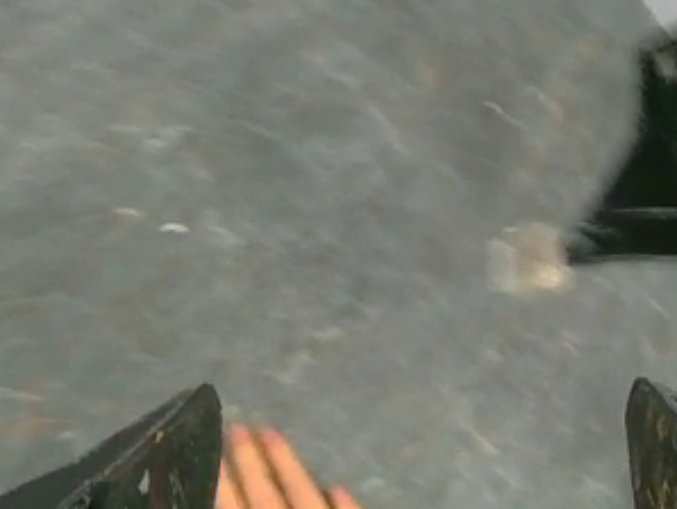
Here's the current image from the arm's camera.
As for the point at [521, 110] and the point at [510, 419], the farther away is the point at [521, 110].
Comparing the point at [10, 260] and the point at [612, 373], the more distant object is the point at [612, 373].
The camera sees the point at [546, 71] at a depth of 702 mm.
From the lens, the point at [39, 94] is about 523 mm away.
From the lens, the point at [539, 305] is about 611 mm away.
The distance of the point at [39, 94] from the point at [521, 110] is about 342 mm.
